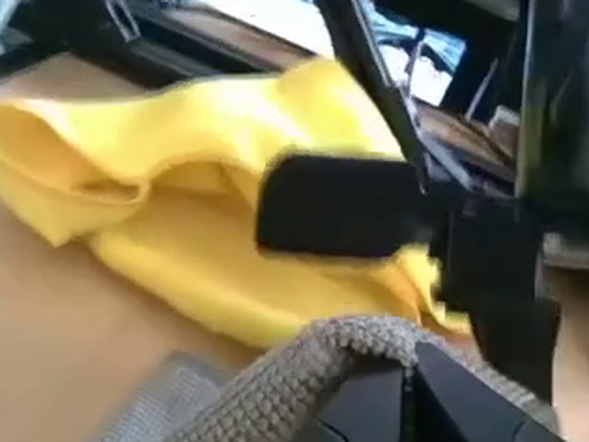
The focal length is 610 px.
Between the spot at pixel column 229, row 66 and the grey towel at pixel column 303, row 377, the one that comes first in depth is the grey towel at pixel column 303, row 377.
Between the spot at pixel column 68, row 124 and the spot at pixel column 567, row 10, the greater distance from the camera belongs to the spot at pixel column 68, row 124.
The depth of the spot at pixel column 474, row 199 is 0.14 m.
